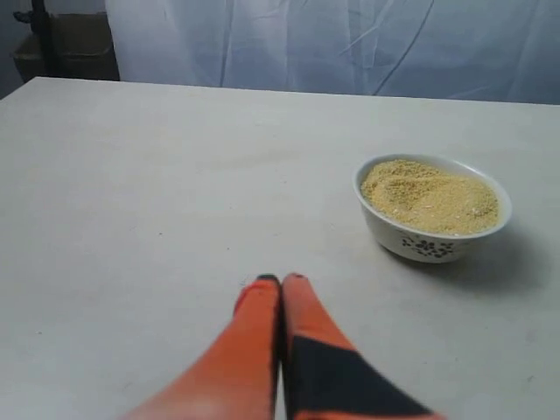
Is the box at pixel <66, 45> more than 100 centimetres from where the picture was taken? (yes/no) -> No.
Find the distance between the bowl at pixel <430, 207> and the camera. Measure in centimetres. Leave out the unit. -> 37.0
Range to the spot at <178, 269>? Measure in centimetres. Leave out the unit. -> 35.6
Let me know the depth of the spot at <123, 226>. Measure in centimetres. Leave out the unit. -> 40.0
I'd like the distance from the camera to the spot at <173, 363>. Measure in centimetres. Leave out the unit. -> 28.7
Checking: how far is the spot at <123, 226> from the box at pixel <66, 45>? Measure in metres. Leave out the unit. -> 0.612
